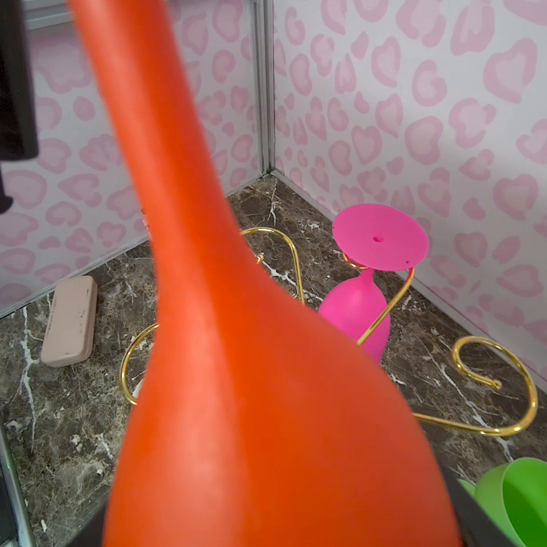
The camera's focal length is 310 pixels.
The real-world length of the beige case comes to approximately 6.6 inches.
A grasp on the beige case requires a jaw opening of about 3.1 inches.
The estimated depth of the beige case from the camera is 20.8 inches.
